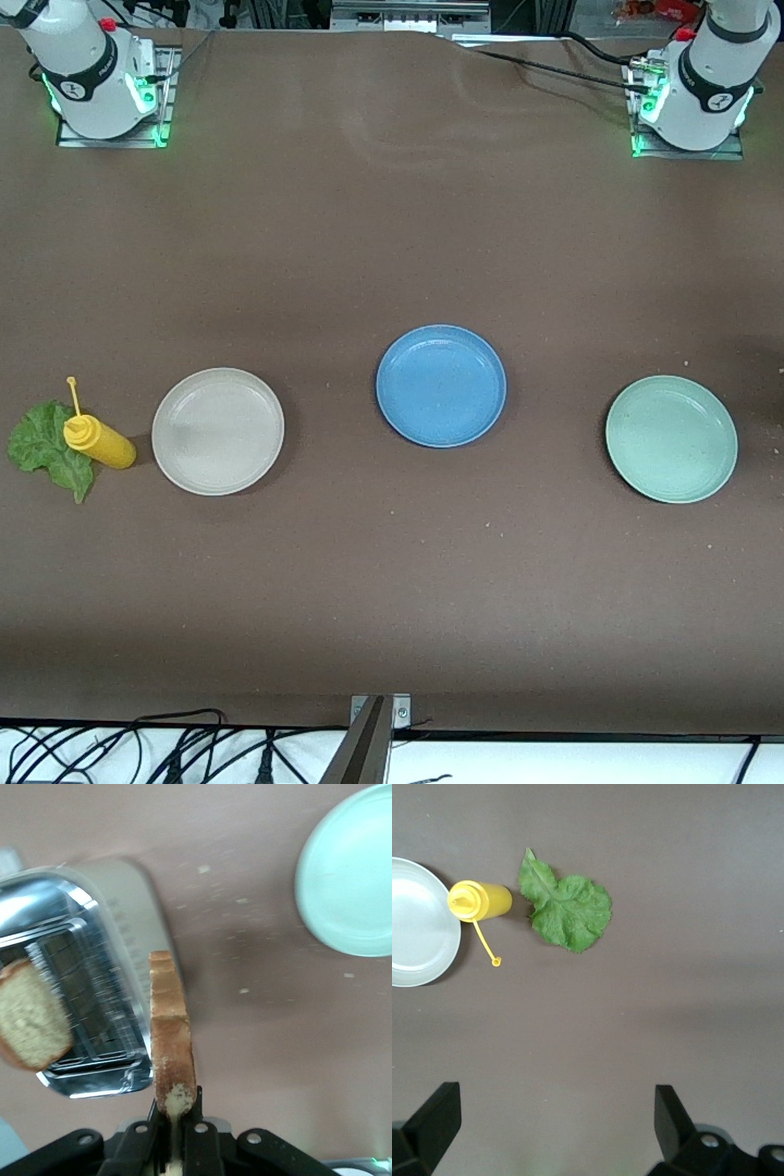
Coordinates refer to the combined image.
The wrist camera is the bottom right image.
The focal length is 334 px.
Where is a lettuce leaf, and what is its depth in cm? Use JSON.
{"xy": [567, 909], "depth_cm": 51.2}
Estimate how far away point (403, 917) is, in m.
0.522
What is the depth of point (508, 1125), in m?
0.615
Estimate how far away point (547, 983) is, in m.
0.550
